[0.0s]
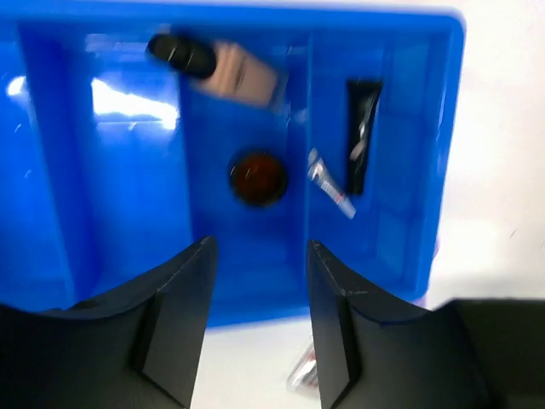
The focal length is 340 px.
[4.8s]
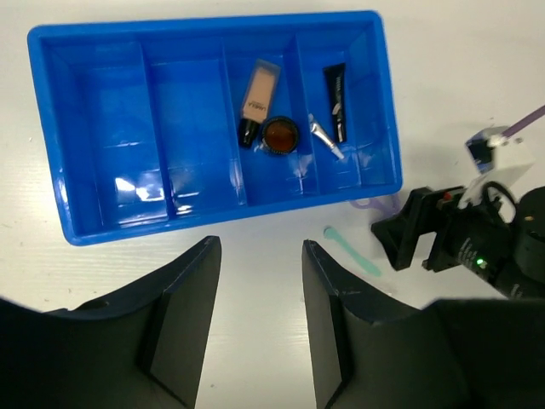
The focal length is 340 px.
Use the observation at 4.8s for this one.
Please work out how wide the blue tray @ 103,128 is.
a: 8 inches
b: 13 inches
a: 8 inches
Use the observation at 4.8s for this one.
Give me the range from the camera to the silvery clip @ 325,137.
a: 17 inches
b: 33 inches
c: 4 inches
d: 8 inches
a: 17 inches
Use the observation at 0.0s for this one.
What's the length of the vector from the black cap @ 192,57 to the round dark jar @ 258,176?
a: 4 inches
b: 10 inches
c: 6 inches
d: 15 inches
a: 4 inches
